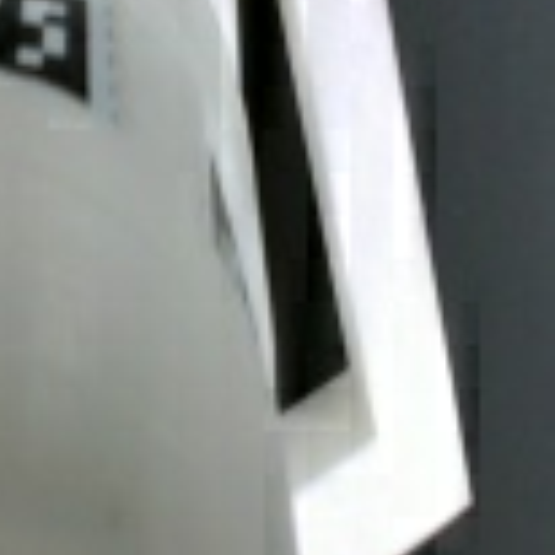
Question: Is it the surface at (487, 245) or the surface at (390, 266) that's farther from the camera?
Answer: The surface at (487, 245)

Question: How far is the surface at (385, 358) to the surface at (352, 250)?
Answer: Approximately 0.7in

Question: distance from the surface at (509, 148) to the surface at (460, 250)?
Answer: Approximately 0.8in

